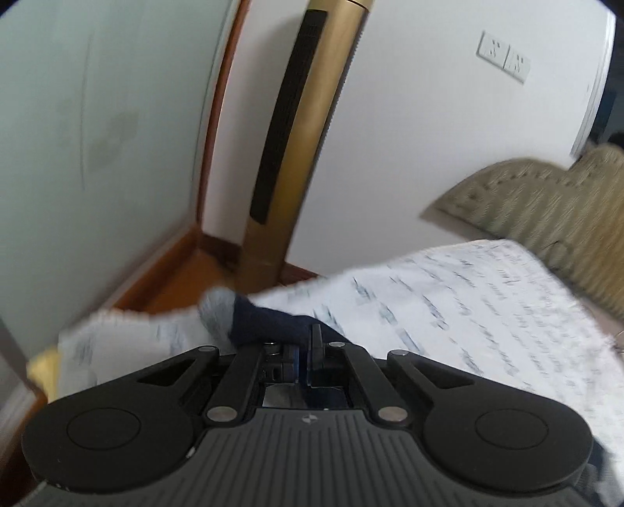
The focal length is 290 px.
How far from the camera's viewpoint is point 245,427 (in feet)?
0.183

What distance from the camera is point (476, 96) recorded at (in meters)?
0.608

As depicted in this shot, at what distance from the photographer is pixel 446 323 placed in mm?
321

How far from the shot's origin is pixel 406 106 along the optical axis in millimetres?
674

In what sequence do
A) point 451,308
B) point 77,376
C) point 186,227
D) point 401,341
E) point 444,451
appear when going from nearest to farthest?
point 444,451 < point 77,376 < point 401,341 < point 451,308 < point 186,227

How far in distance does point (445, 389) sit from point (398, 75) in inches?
31.39

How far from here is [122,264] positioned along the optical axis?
2.130 ft

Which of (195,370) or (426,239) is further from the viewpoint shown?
(426,239)

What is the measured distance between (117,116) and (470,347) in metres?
0.709

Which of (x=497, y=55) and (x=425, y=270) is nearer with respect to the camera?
(x=425, y=270)

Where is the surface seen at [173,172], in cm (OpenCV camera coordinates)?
(-37.9, -25.4, 73.7)

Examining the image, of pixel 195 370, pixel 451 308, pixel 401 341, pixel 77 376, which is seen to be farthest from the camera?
pixel 451 308

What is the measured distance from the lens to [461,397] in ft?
0.203

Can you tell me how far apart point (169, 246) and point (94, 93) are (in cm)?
57.8

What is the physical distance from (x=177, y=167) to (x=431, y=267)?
702mm

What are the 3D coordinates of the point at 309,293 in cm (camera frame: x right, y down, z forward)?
(0.2, 3.2, 30.2)

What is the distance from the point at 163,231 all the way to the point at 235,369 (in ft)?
2.753

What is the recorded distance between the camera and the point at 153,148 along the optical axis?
1.963 ft

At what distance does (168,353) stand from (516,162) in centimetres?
91.9

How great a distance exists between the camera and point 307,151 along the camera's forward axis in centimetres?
59.5

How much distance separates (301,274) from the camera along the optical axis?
104.9 centimetres

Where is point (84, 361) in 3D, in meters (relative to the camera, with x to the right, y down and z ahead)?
(-0.161, 0.071, 0.156)

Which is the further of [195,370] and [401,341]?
[401,341]
